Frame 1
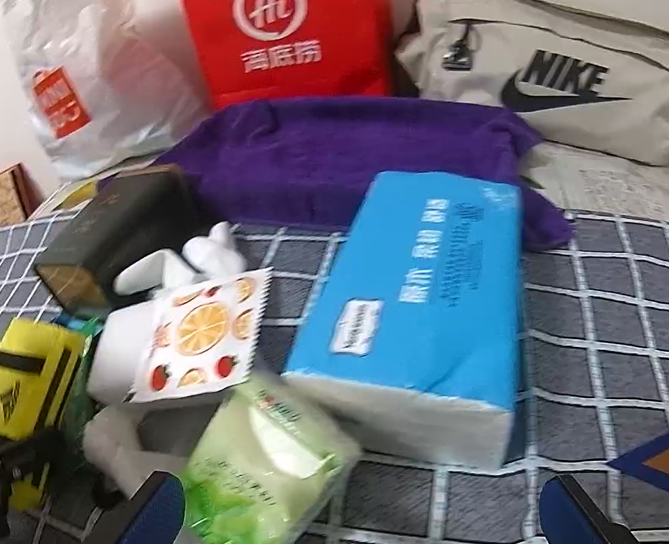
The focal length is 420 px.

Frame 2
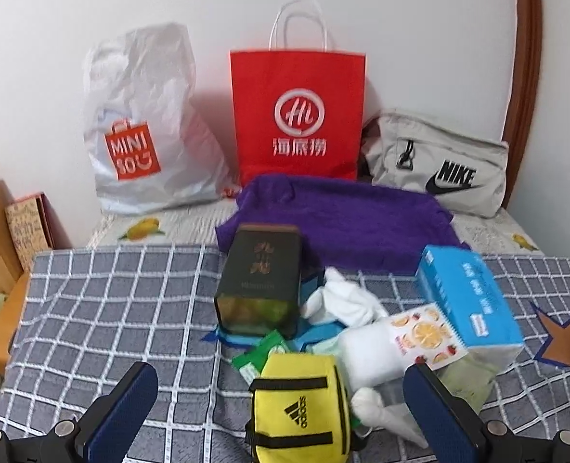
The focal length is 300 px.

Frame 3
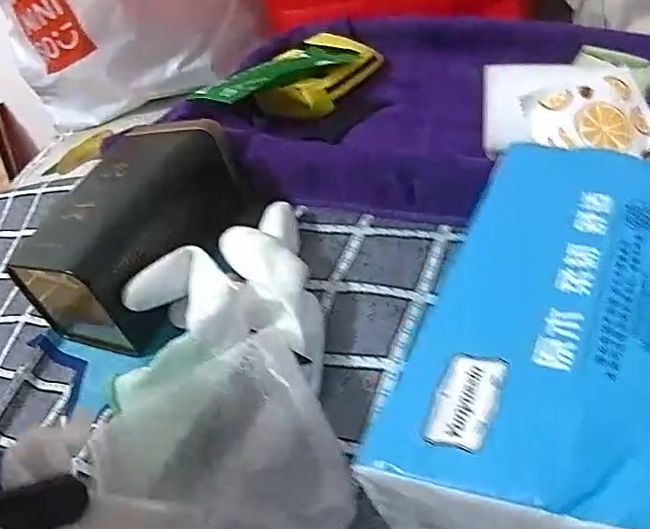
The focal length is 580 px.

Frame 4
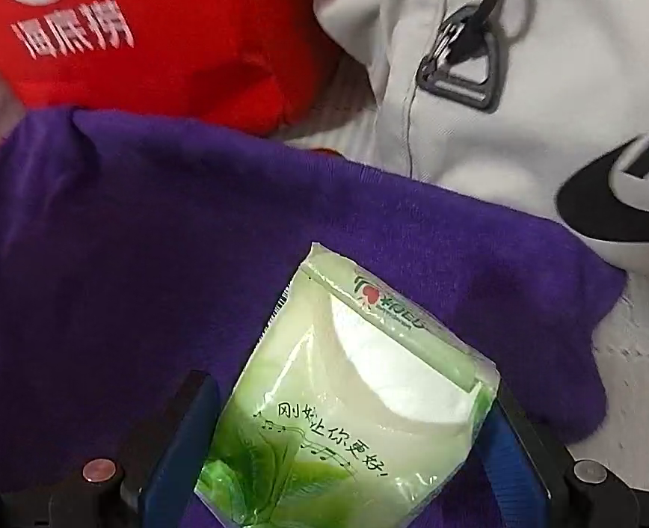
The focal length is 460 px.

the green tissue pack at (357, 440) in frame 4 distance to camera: 9 cm
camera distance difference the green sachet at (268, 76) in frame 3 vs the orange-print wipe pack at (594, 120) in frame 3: 13 cm
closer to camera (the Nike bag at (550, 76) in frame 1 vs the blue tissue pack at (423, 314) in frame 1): The blue tissue pack
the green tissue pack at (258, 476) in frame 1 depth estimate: 13 cm
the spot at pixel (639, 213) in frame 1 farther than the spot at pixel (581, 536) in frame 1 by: 23 cm
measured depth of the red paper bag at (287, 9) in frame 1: 41 cm
